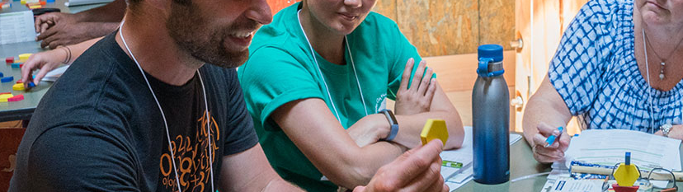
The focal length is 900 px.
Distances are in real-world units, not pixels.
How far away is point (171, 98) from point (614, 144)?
107cm

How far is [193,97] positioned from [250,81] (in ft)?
1.75

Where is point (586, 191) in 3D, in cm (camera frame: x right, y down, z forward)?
(51, 20, 184)

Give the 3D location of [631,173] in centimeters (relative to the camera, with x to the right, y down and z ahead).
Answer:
(59, 16, 179)

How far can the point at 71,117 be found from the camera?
4.71 ft

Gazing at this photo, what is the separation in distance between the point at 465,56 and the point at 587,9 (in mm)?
2588

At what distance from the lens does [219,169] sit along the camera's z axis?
1858mm

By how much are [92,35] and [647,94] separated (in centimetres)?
211

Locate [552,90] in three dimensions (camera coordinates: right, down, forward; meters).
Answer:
(0.62, -0.02, 2.60)

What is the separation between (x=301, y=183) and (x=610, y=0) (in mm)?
1112

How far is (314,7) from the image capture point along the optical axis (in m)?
2.30

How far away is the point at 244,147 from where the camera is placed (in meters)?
1.90

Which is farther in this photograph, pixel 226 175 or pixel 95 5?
pixel 95 5

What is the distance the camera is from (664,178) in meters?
1.89

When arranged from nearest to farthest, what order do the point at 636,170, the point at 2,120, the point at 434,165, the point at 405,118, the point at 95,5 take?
the point at 434,165, the point at 636,170, the point at 405,118, the point at 2,120, the point at 95,5

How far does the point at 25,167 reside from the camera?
1.44 meters

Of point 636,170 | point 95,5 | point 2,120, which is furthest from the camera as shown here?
point 95,5

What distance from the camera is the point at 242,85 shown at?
7.35 ft

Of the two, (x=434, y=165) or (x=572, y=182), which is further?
(x=572, y=182)

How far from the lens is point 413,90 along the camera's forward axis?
2345mm

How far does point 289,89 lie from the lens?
2.14 metres

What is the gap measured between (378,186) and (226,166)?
0.58 meters

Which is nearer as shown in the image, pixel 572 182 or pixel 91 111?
pixel 91 111
